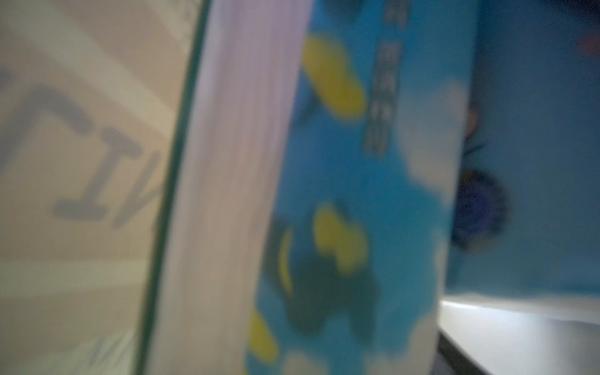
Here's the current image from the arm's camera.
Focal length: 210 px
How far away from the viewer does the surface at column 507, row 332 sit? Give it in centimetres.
Depth: 16.9 cm.
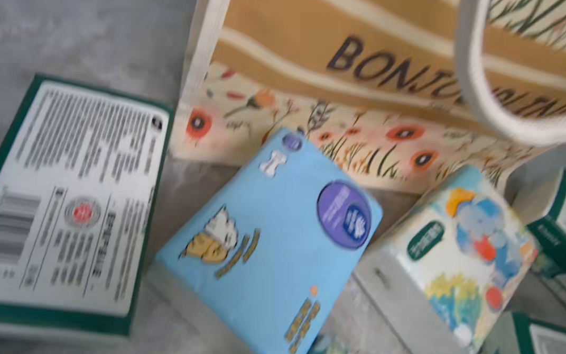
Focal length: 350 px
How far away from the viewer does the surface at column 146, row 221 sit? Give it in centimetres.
Depth: 19.4 cm.
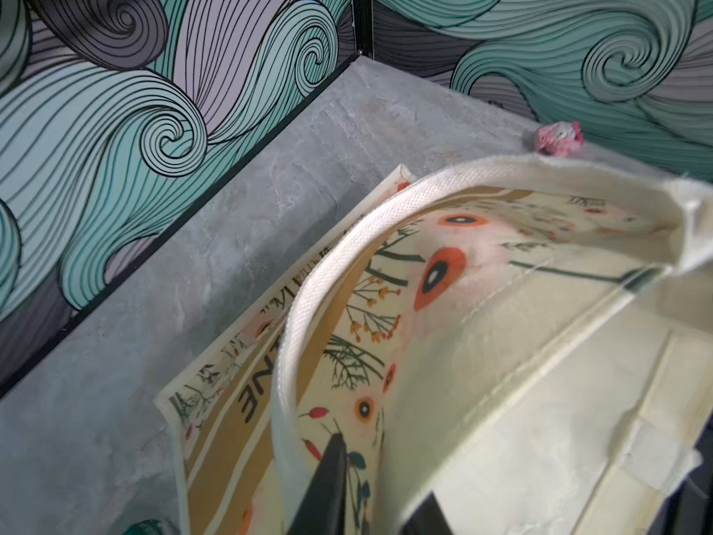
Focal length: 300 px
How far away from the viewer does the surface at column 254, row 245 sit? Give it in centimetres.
Depth: 48.8 cm.
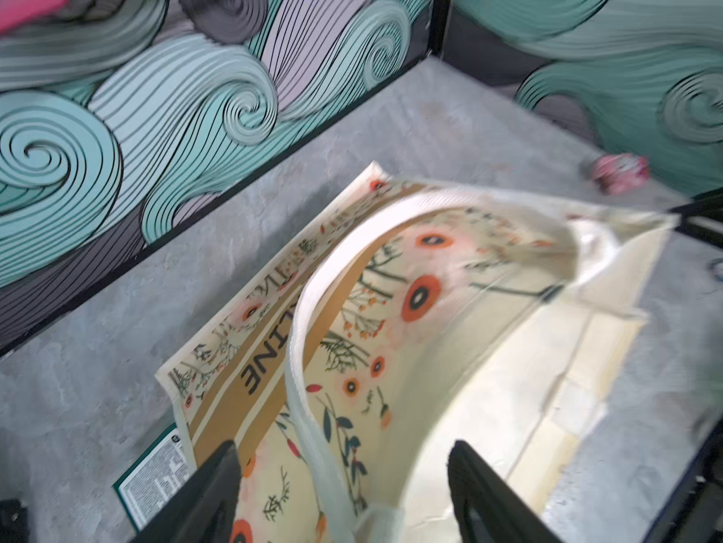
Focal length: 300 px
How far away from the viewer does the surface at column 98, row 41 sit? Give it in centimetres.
Depth: 35.1 cm.
